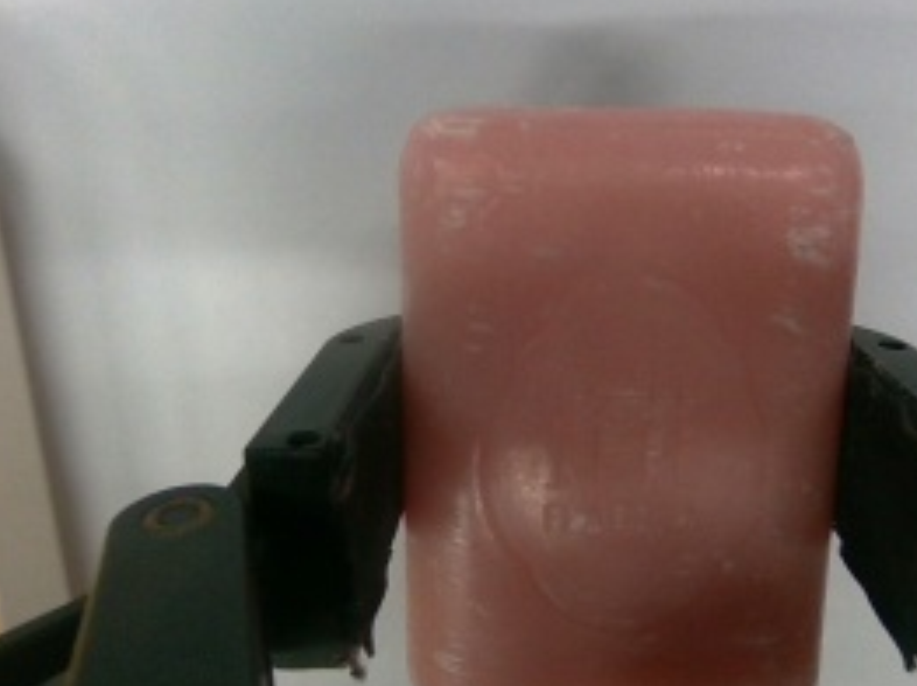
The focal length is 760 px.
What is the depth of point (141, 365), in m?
0.140
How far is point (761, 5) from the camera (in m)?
0.131
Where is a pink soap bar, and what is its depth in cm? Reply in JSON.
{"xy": [631, 236], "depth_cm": 7.6}
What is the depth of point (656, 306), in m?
0.077
